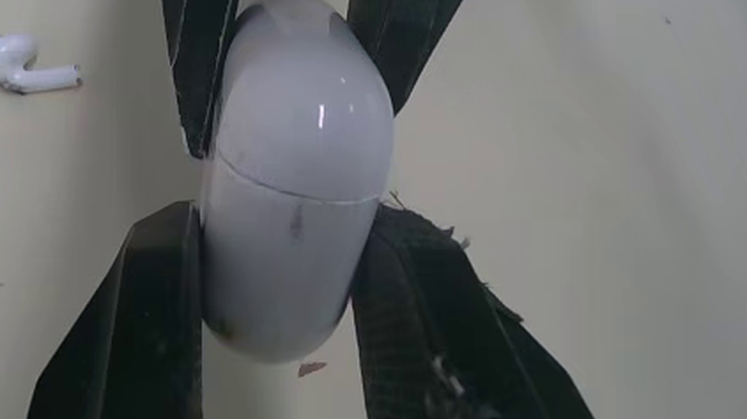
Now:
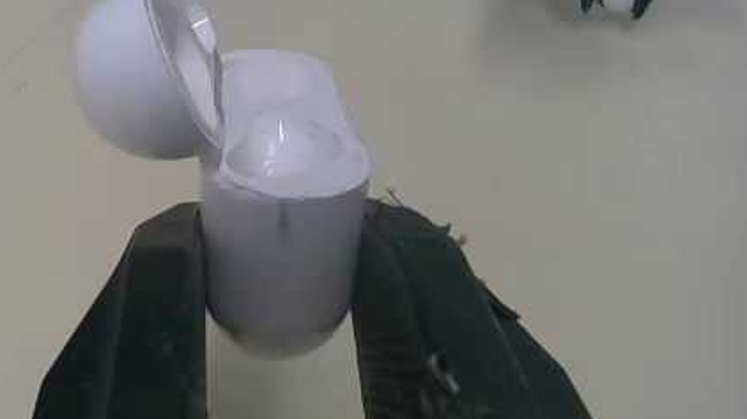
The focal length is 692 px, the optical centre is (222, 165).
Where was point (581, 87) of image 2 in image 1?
out of view
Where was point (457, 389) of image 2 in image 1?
on the gripper
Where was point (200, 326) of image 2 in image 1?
on the gripper
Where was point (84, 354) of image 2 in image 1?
on the gripper
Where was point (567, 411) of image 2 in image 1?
on the gripper
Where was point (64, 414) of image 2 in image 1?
on the gripper
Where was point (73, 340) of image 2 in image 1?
on the gripper
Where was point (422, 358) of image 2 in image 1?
on the gripper
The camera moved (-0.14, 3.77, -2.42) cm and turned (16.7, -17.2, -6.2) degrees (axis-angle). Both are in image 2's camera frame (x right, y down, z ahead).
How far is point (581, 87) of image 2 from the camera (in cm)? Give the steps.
Match in image 1: out of view, so can't triangulate
Estimated depth ≈ 25.0 cm
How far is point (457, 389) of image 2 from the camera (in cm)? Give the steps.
Match in image 1: it moves with the camera, so can't triangulate
Estimated depth ≈ 6.1 cm
